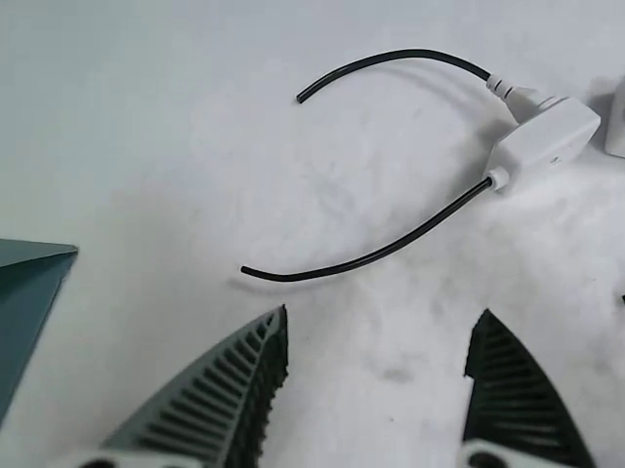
- Check whether the distance from the camera to the spot at pixel <178, 36> exceeds 38 cm. Yes or no?
- No.
- Distance between the spot at pixel <492, 126> and the spot at pixel <178, 36> please
- About 18.3 cm, straight-line.
- how far is it the spot at pixel <488, 370> to the spot at pixel <463, 168>
- Looks like 13.1 cm.
- For the spot at pixel <586, 188> and the spot at pixel <93, 115>, which is farther from the camera?
- It's the spot at pixel <93, 115>.
- camera to the spot at pixel <463, 168> distance pls
- Maybe 21.1 cm.
- How far into the scene is the spot at pixel <492, 126>, counting from the camera?
- It's 22.1 cm away.
